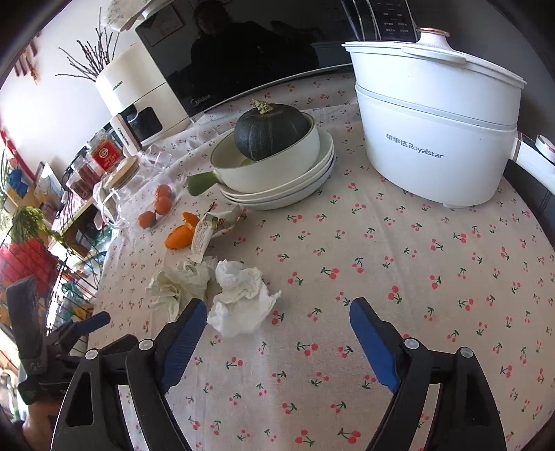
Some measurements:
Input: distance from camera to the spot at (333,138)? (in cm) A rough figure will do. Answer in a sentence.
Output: Looking through the camera, the spot at (333,138) is about 33 centimeters away.
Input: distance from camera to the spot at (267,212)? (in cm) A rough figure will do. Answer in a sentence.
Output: Looking through the camera, the spot at (267,212) is about 28 centimeters away.
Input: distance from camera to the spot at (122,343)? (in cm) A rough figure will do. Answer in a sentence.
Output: Looking through the camera, the spot at (122,343) is about 14 centimeters away.
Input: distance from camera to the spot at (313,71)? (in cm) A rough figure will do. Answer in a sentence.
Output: Looking through the camera, the spot at (313,71) is about 27 centimeters away.
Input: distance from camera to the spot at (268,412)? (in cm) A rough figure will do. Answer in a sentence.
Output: Looking through the camera, the spot at (268,412) is about 14 centimeters away.
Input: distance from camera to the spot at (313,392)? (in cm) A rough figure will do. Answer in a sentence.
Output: Looking through the camera, the spot at (313,392) is about 14 centimeters away.
